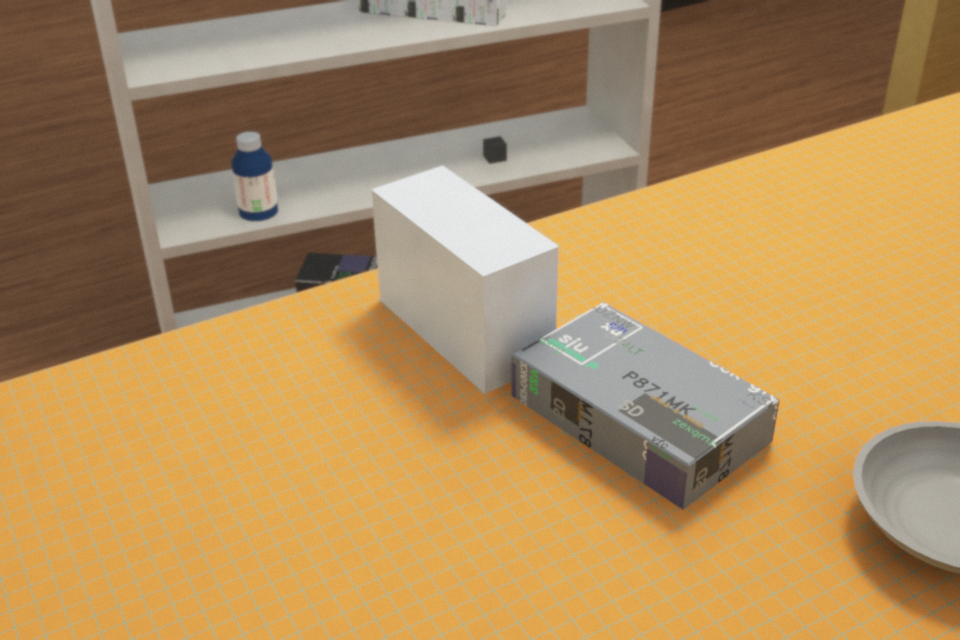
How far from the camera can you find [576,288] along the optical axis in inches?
22.49

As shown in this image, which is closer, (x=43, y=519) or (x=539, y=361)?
(x=43, y=519)

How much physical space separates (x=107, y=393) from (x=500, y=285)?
180 millimetres

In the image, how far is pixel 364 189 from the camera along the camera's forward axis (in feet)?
5.327

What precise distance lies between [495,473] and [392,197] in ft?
0.452

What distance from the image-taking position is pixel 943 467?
0.455m

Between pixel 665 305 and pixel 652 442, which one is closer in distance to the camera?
pixel 652 442

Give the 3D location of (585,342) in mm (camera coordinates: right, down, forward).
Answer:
(45, 10, 495)

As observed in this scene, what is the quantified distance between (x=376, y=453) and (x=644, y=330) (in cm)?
12.6

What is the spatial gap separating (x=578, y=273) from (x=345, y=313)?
11.8 cm

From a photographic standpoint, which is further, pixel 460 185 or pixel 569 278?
pixel 569 278

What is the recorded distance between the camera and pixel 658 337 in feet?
1.632

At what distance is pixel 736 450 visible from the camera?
1.496ft

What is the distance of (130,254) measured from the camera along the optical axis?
1943 millimetres

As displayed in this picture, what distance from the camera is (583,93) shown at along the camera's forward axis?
243.5cm

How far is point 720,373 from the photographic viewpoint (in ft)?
1.564

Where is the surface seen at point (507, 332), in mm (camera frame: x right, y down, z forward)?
(12, 5, 495)
